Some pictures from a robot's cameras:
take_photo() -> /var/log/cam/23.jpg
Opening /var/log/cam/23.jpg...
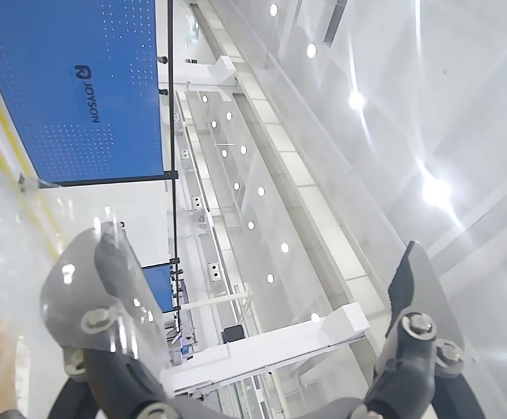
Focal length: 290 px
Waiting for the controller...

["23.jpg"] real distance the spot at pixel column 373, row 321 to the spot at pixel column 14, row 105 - 5.3 metres
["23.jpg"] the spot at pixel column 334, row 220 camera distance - 5.8 metres
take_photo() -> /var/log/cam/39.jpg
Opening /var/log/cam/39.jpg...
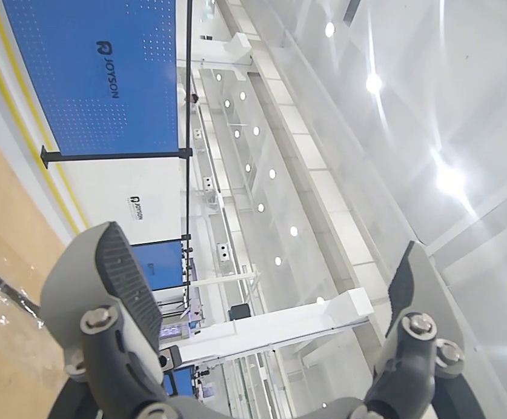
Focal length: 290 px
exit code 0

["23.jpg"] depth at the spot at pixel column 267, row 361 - 4.7 metres
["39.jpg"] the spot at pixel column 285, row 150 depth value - 6.8 metres
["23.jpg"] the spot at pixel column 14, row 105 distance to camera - 1.8 metres
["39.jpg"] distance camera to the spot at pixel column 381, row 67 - 4.7 metres
